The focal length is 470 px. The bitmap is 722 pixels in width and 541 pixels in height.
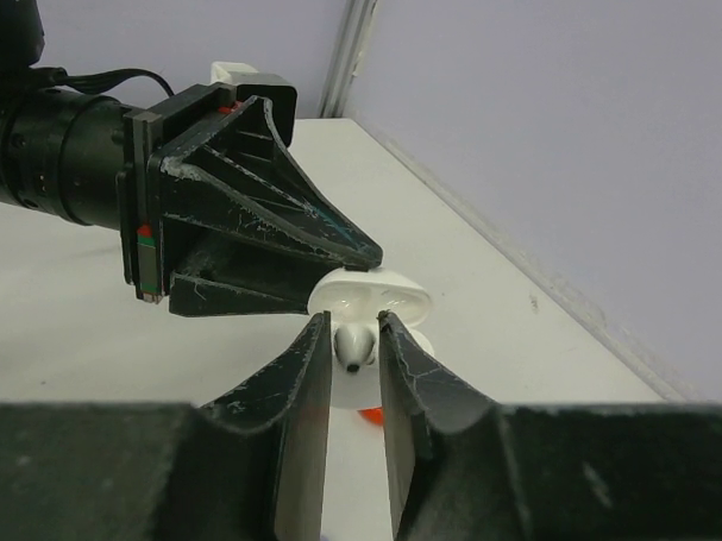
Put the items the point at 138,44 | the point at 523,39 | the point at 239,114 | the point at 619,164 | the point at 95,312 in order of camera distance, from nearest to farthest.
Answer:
1. the point at 239,114
2. the point at 95,312
3. the point at 619,164
4. the point at 523,39
5. the point at 138,44

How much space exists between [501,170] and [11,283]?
0.537 meters

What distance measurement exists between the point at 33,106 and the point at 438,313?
0.393 metres

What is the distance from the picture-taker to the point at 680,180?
45.1cm

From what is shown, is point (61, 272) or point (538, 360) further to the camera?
point (538, 360)

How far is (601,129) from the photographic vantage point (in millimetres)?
496

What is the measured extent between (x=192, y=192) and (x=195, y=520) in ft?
0.452

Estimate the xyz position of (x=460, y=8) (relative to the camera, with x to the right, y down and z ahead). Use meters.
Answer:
(0.129, -0.337, 0.591)

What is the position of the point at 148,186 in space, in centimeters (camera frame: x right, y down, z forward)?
(-7.3, -2.9, 15.8)

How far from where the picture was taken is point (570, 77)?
509 mm

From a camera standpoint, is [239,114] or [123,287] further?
[123,287]

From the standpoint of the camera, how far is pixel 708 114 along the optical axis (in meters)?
0.423

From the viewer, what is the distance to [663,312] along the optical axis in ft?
1.617

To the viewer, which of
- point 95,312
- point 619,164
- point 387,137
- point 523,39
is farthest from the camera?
point 387,137

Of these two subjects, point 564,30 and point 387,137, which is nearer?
point 564,30

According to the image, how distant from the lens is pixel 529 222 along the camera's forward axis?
1.930 feet

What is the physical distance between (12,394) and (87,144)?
0.716 feet

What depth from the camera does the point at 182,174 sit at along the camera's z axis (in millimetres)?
154

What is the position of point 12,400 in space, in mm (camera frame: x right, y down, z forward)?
(-229, 85, 303)

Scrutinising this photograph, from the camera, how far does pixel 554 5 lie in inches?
19.77

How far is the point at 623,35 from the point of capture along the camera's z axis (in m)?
0.459

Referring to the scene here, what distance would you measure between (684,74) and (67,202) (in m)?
0.511

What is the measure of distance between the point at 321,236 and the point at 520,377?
0.360 m
